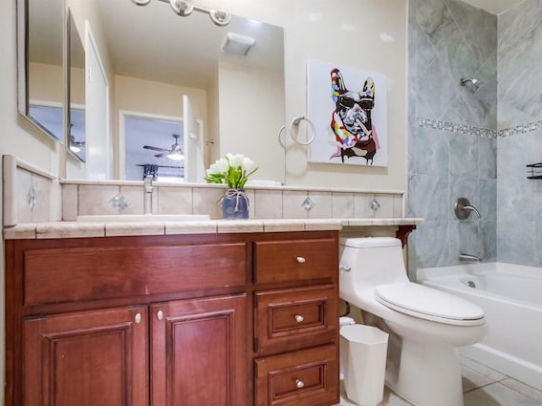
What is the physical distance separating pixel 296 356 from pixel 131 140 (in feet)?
4.23

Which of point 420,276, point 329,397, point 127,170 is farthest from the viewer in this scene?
point 420,276

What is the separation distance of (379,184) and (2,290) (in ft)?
6.79

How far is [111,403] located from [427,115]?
2580 mm

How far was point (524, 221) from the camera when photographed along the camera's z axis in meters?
2.44

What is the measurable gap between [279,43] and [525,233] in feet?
8.11

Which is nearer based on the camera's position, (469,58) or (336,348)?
(336,348)

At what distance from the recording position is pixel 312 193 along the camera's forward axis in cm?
186

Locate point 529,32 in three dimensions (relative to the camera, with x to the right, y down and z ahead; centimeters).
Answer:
(212, -140, 244)

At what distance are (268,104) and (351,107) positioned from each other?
614 millimetres

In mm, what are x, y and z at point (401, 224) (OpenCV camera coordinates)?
(831, 135, 1867)

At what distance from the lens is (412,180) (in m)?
2.21

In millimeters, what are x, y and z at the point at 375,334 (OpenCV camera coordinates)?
(509, 648, 1422)

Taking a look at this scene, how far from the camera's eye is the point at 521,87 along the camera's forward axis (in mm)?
2488

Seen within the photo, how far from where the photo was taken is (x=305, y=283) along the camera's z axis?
1.15 metres

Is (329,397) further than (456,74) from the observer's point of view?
No

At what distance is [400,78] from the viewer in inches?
85.9

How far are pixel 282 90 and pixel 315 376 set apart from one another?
5.09ft

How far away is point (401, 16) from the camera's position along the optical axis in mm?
2183

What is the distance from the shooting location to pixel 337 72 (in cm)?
194

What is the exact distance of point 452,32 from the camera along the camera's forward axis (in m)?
2.42

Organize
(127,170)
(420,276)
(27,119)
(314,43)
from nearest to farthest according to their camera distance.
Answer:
(27,119) < (127,170) < (314,43) < (420,276)

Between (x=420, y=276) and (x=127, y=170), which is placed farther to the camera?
(x=420, y=276)
